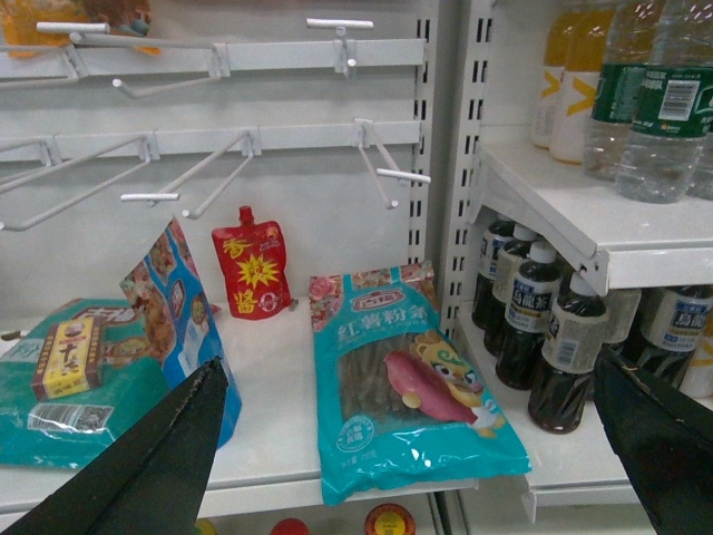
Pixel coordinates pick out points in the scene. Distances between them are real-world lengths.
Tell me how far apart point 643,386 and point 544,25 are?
2.124 feet

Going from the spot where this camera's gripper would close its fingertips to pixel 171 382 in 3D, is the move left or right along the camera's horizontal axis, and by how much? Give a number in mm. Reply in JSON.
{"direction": "left", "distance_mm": 186}

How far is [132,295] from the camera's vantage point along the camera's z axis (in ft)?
1.201

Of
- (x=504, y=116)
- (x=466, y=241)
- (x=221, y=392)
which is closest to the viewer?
(x=221, y=392)

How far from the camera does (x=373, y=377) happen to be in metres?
0.524

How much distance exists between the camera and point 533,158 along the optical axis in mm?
576

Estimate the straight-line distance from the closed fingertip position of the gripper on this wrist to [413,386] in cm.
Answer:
40.8

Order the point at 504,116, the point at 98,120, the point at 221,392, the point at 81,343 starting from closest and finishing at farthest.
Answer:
the point at 221,392 → the point at 81,343 → the point at 98,120 → the point at 504,116

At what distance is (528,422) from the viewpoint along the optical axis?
0.578 meters

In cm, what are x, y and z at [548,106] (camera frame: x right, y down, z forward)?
(23.8, -22.4, 57.9)

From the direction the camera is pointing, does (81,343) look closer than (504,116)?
Yes

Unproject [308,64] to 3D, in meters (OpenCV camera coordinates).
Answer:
(-0.070, -0.266, 0.554)

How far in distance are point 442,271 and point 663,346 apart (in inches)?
13.56

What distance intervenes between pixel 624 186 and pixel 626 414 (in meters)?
0.425

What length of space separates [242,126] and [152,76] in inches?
4.79

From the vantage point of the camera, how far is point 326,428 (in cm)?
48.5

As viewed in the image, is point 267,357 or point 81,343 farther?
point 267,357

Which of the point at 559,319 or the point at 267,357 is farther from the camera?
the point at 267,357

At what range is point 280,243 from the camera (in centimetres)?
66.2

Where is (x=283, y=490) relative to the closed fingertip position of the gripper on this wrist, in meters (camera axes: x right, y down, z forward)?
(-0.090, 0.191, 0.349)

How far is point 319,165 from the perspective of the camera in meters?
0.651

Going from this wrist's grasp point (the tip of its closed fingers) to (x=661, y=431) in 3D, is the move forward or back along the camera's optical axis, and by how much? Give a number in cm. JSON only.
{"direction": "back", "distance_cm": 2.0}

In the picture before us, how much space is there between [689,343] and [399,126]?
0.454m

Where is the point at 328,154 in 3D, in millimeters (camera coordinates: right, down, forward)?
(-53, -178, 644)

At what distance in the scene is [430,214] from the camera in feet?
2.433

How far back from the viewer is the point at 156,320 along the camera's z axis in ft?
1.278

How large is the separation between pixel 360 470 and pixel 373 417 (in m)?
0.061
